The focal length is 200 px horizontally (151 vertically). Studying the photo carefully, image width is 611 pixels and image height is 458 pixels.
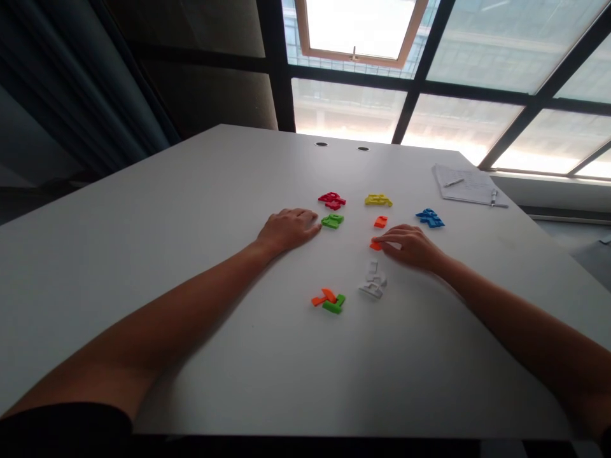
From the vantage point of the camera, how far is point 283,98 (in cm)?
130.5

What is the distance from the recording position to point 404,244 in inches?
13.70

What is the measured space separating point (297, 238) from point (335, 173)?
2.033 ft

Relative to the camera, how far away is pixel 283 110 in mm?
1380

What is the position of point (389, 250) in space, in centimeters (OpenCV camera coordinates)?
(17.3, 5.8, 38.1)

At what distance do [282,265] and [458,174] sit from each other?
0.802 metres

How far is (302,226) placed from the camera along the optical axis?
16.96 inches

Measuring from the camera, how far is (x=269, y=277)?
1.218 feet

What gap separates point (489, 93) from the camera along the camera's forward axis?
3.396 feet

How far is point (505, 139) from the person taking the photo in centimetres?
124.6

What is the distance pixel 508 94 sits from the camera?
1.022 m

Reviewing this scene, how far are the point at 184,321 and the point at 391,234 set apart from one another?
0.368 metres

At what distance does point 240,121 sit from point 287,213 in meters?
1.475

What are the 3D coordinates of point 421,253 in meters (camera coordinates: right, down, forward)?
(0.209, 0.061, 0.325)

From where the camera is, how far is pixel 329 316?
317 millimetres

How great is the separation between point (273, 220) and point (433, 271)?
341mm

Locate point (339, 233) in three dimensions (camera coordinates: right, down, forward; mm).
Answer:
(83, 15, 462)
